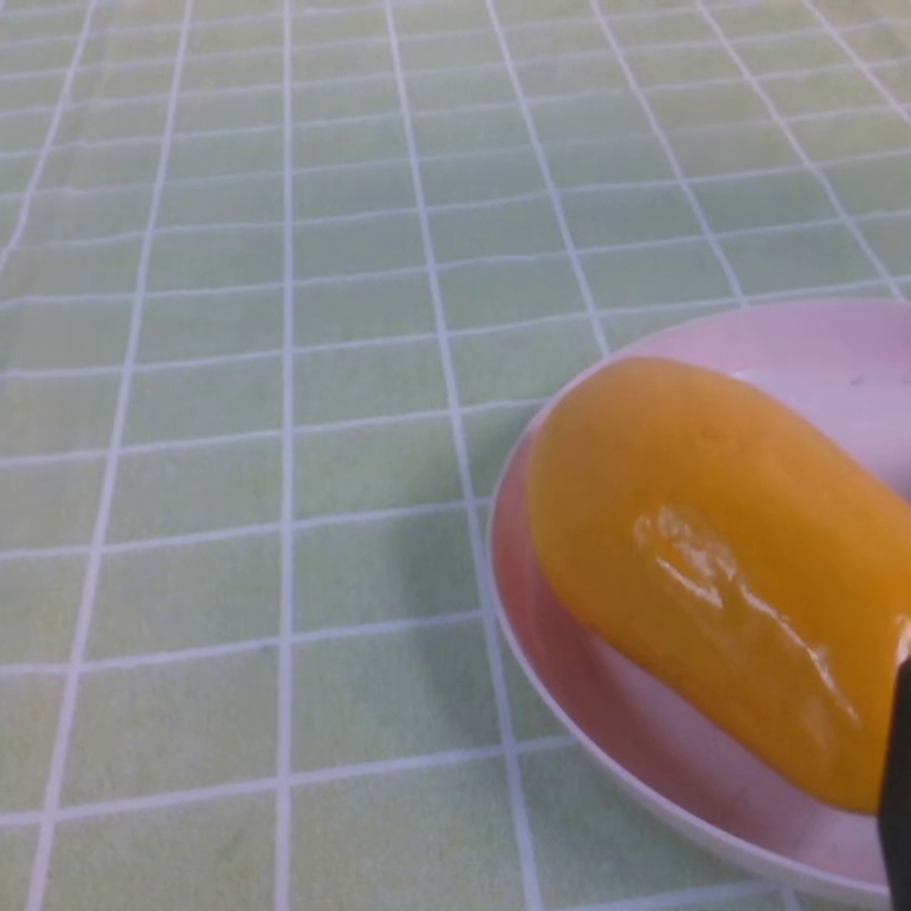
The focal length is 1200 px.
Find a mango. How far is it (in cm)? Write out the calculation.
Position in the image: (707, 530)
Edge pixels: (659, 680), (836, 446)
Size in pixels = √((836 − 659)² + (680 − 446)²) = 293 px
True size ≈ 6.2 cm
Depth = focal length × true size / size in pixels = 1200 × 6.2 / 293 = 25.4 cm
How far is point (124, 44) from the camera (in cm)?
56.0
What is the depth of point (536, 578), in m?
0.281
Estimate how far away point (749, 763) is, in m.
0.250
